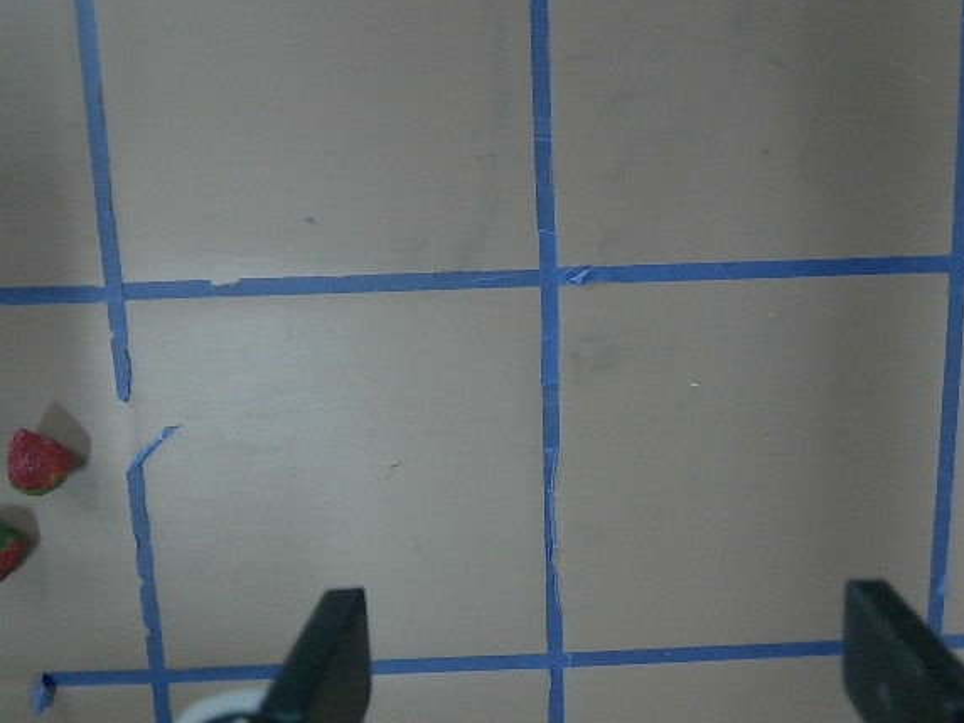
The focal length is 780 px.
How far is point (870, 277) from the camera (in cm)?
44.7
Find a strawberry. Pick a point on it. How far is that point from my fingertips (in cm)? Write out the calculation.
Where the fingertips would meet: pixel (601, 603), depth ≈ 16.0 cm
Strawberry: pixel (39, 462), depth ≈ 42.4 cm
Ahead = object depth − fingertip depth = 42.4 − 16.0 = 26.4 cm
Right of the fingertips ≈ -28.5 cm
Down from the fingertips ≈ 1.9 cm
Distance = √(ahead² + right² + down²) = √(26.4² + (-28.5)² + 1.9²) = 38.9 cm
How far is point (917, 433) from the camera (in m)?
0.462
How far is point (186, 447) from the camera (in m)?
0.452
